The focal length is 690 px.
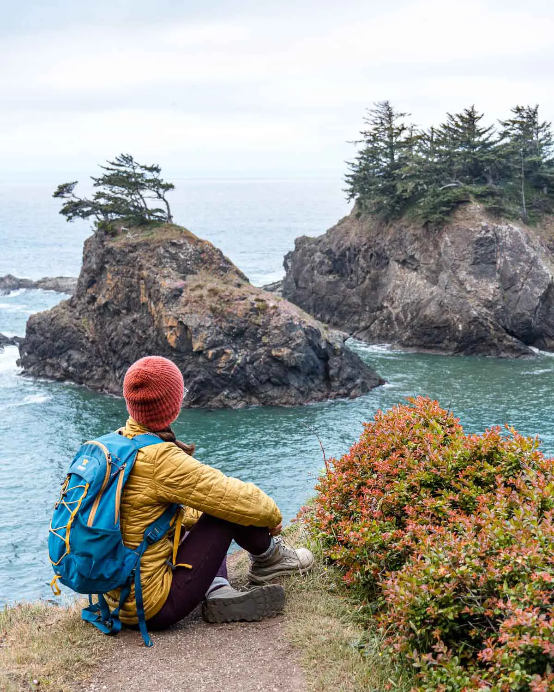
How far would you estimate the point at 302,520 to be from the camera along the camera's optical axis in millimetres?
9148

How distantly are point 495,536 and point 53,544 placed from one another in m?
3.54

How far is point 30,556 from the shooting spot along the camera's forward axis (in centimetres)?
2202

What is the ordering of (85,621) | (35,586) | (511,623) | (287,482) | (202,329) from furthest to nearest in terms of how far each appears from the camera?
(202,329) → (287,482) → (35,586) → (85,621) → (511,623)

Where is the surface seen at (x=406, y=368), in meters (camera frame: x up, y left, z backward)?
(-1.48, -8.61, -46.03)

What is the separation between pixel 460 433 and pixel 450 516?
62.9 inches

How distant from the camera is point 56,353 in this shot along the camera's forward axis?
44969mm

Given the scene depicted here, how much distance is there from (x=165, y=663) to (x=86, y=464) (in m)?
1.85

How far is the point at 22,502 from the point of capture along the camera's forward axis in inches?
1028

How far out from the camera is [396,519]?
6.97 metres

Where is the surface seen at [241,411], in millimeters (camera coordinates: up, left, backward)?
(-3558, 1935, -37562)

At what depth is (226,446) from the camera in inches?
1257

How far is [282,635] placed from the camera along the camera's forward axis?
6.45 m

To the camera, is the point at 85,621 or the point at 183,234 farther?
the point at 183,234

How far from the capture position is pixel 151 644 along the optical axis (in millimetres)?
6137

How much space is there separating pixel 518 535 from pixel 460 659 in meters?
1.01

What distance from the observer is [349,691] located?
5492 millimetres

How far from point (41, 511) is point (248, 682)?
21.6 m

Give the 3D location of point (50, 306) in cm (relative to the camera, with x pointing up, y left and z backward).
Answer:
(406, 2331, -7150)

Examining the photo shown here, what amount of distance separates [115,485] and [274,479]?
22.3 m

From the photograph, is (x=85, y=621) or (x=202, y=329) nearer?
(x=85, y=621)

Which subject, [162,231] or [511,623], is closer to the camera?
[511,623]

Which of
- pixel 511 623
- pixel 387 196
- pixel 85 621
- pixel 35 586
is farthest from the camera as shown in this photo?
pixel 387 196
